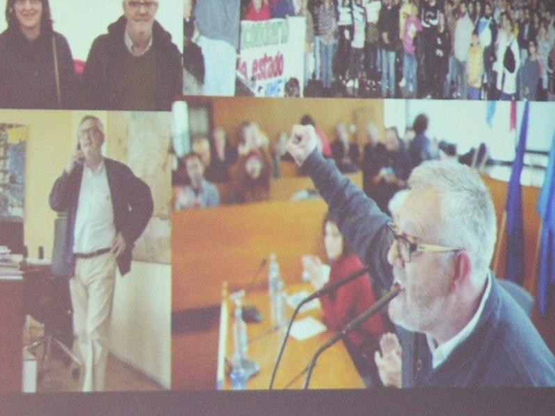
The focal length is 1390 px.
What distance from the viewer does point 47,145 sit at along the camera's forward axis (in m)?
7.87

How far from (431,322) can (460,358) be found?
296 millimetres

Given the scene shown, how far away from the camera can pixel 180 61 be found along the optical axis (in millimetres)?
8078

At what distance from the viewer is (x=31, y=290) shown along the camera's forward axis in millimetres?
7773

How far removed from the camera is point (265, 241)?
26.8 feet

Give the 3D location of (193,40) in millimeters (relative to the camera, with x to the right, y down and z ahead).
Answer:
(-489, -968, 8094)

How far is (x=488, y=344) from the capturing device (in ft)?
28.0

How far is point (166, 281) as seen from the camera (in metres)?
7.98

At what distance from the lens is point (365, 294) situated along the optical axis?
8293 mm

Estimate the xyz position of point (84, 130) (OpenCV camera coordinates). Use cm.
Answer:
(-110, -45, 794)

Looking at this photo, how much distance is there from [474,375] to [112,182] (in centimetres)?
250

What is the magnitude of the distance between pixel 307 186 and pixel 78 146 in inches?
54.1

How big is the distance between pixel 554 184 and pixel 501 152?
436 mm

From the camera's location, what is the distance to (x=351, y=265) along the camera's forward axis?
8.29 m

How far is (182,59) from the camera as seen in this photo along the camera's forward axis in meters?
8.08

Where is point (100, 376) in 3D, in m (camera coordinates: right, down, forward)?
(-1.01, 0.97, 7.92)

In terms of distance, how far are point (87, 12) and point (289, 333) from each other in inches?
86.9

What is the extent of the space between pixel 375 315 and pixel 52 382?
1.96m
